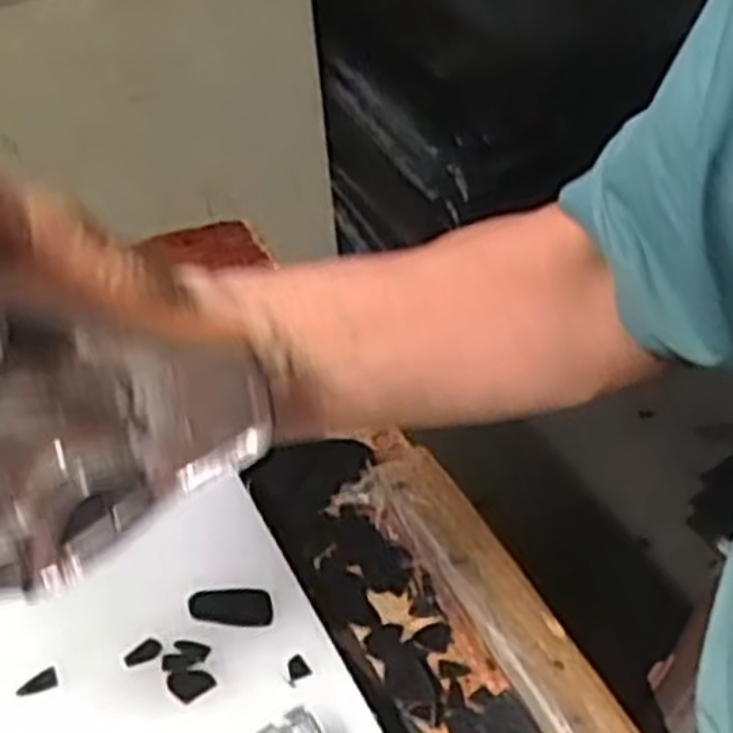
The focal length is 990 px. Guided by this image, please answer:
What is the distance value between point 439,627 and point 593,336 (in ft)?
0.54

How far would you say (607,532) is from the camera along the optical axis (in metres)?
1.62

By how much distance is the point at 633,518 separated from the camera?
63.75 inches

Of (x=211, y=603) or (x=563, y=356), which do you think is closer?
(x=563, y=356)

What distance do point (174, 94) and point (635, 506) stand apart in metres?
1.03

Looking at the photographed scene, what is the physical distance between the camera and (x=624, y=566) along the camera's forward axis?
5.321 ft

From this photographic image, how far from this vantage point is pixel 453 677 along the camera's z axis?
456 millimetres

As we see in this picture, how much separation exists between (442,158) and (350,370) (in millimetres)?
1153

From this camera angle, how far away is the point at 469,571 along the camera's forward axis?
47.8cm

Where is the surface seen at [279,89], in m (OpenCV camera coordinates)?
(-0.145, -0.473, 1.790)

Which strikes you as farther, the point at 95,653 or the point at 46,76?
the point at 46,76

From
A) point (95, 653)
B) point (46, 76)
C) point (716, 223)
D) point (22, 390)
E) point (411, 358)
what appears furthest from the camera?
point (46, 76)

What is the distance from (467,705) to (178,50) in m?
1.44

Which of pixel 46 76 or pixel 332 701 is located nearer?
pixel 332 701

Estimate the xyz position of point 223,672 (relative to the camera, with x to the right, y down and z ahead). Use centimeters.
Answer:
(-6.3, 13.5, 43.2)

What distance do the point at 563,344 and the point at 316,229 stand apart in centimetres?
164.3

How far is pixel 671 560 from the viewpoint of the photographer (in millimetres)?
1619

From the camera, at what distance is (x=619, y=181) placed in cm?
37.9

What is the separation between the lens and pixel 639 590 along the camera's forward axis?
1.62 meters

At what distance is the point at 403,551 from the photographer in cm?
51.4

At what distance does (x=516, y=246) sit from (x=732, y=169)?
109 millimetres

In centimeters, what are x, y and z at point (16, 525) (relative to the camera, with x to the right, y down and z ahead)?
(-10.5, 4.9, 30.6)

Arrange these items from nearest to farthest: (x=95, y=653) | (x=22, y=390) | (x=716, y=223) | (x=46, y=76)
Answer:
1. (x=22, y=390)
2. (x=716, y=223)
3. (x=95, y=653)
4. (x=46, y=76)
